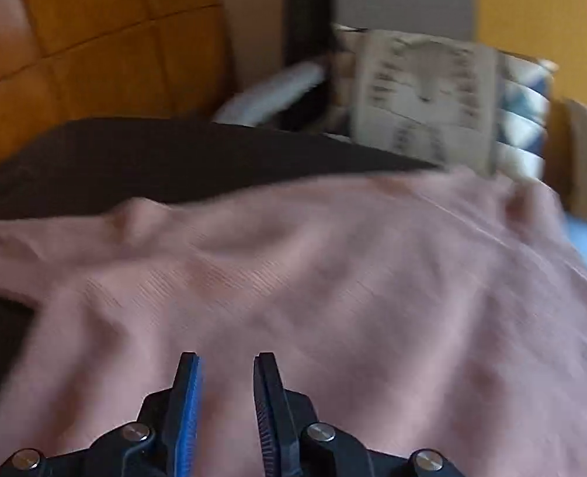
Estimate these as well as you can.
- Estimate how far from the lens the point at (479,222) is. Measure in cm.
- 29.0 cm
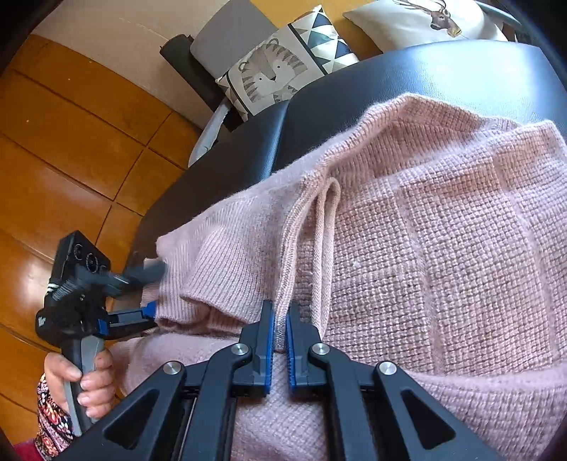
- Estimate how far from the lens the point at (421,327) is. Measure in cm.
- 8.9 cm
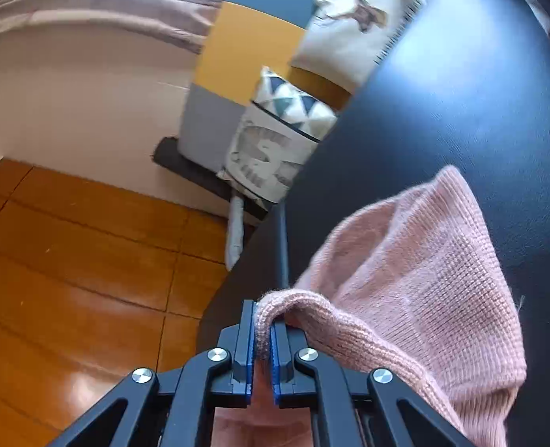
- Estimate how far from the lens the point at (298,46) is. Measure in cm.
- 63.1 cm
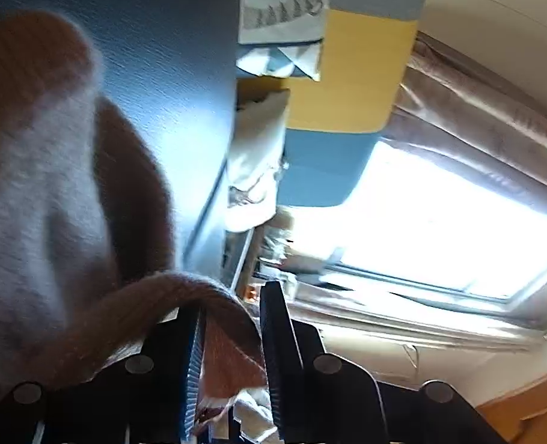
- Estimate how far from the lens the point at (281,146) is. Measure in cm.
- 100.1 cm
